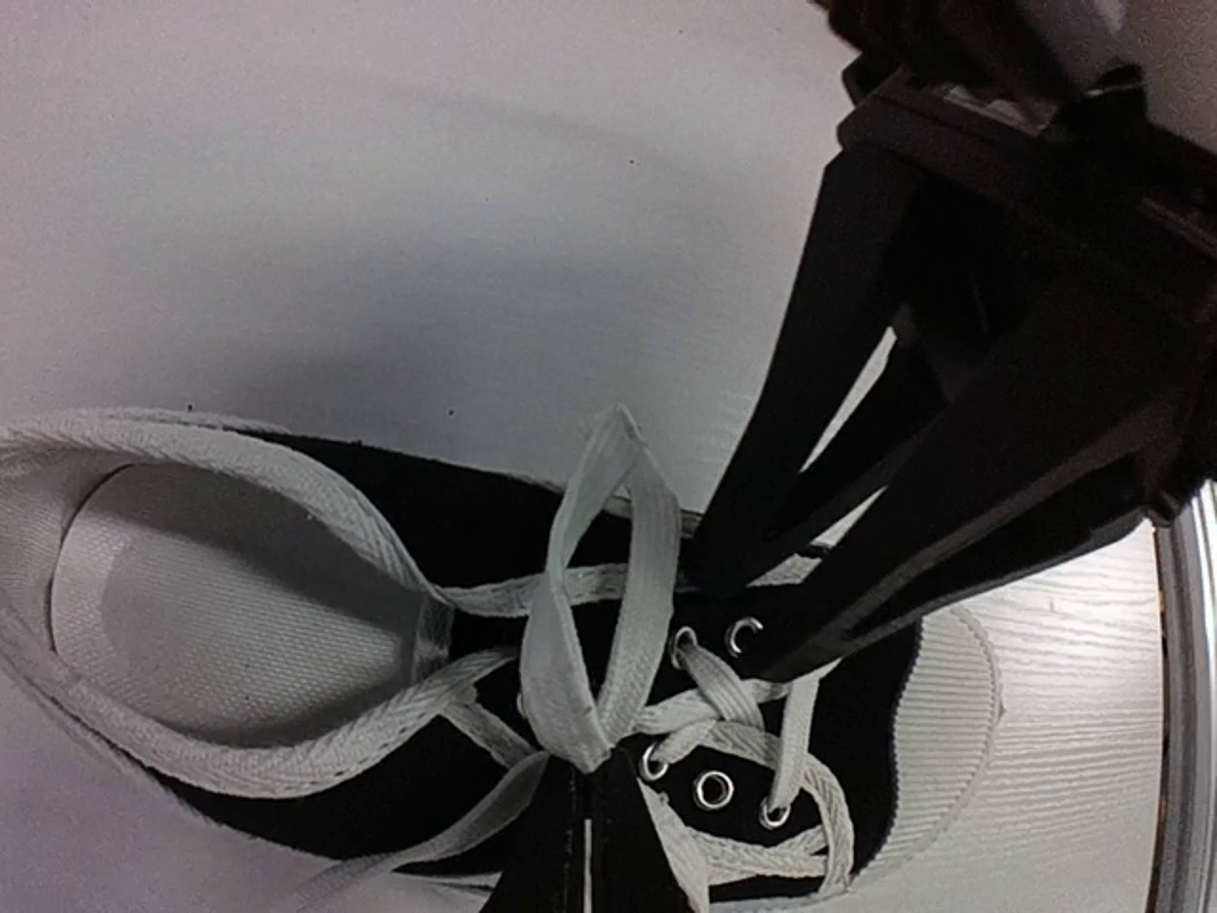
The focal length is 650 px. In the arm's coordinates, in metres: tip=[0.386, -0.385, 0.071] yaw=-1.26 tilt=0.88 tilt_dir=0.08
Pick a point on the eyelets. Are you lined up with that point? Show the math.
Eyelets: pixel (655, 767)
Where the gripper would land if lowered straight down: (523, 754)
Gap right in the image ≈ 0.018 m
Gap up in the image ≈ 0.000 m
Image right, in the arm's axes = (cos(yaw), sin(yaw)) = (cos(-1.26), sin(-1.26)) = (0.306, -0.952)
Image up, in the arm's axes = (-sin(yaw), cos(yaw)) = (0.952, 0.306)
Move = gap right · image right + gap up · image up = 0.018 · (0.306, -0.952) + 0.000 · (0.952, 0.306) = (0.006, -0.017) m
New position = tip + move = (0.386, -0.385) + (0.006, -0.017) = (0.392, -0.402) m
Length of the move = √(0.006² + (-0.017)²) = 0.018 m
Lined up (within 0.02 m)? 0.018 < 0.02, so yes
